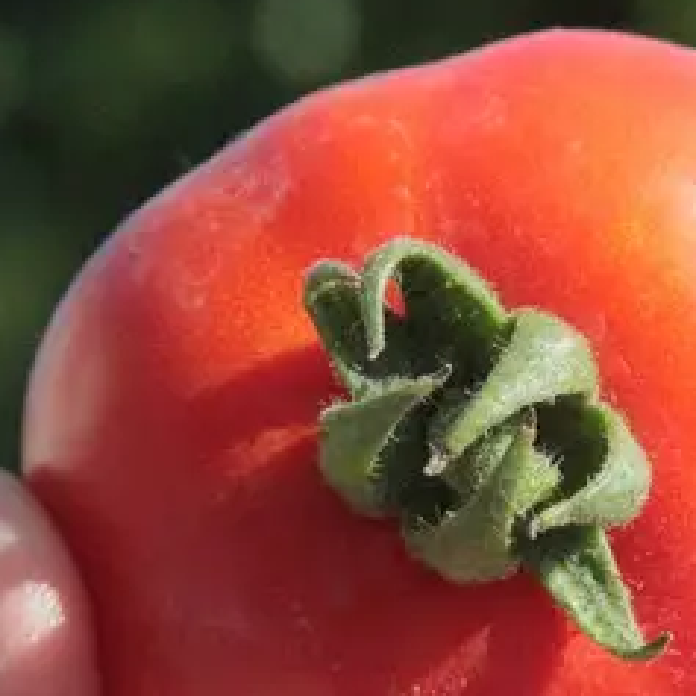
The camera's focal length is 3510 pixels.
how long is the green calyx actually, not in the image 3.3 cm
How far from the camera would you say the ripe red tomato is? 23.6 cm
